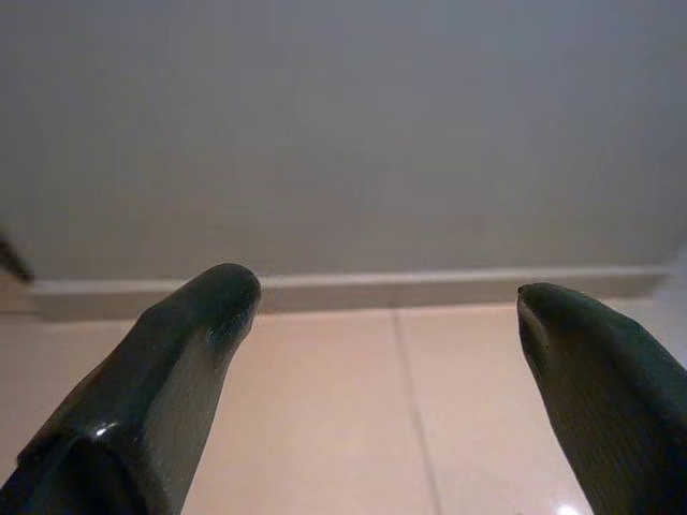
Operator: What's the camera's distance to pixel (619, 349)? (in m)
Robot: approximately 0.070 m
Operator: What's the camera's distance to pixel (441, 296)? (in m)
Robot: approximately 0.902 m
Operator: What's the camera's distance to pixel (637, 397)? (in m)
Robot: approximately 0.062 m
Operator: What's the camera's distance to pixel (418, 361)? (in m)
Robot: approximately 0.821 m
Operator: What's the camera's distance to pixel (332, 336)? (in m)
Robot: approximately 0.832 m
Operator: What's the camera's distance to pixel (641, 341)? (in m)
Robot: approximately 0.070 m
